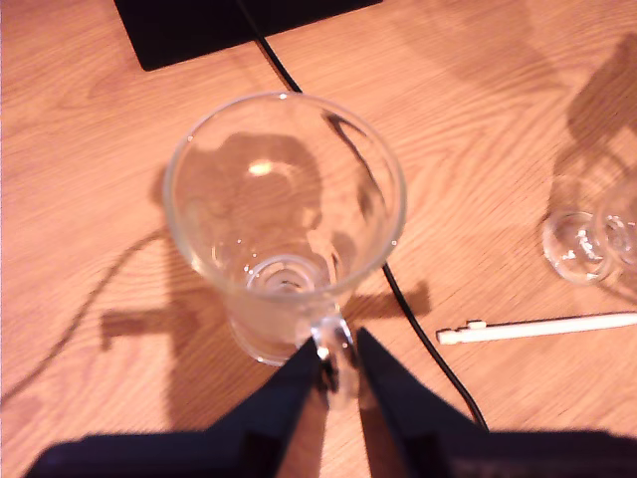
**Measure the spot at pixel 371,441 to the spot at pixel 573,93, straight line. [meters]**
0.337 m

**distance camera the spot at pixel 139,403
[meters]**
0.251 m

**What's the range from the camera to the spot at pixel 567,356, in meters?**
0.290 m

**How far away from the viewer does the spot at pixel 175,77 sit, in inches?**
12.0 in

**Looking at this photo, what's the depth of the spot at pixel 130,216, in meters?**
0.278 m

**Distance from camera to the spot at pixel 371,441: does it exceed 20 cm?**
no

